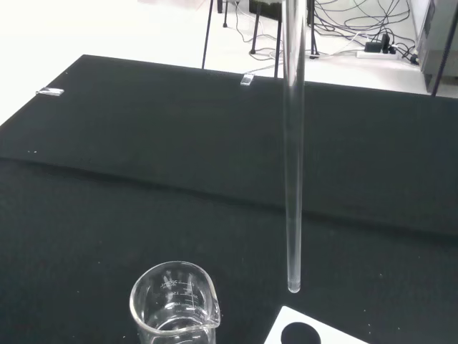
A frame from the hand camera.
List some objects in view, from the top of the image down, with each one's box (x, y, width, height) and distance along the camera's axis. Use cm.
1. black cable: [396, 47, 17, 16], 253.1 cm
2. white power strip: [356, 51, 43, 9], 254.0 cm
3. glass beaker: [130, 262, 90, 82], 40.3 cm

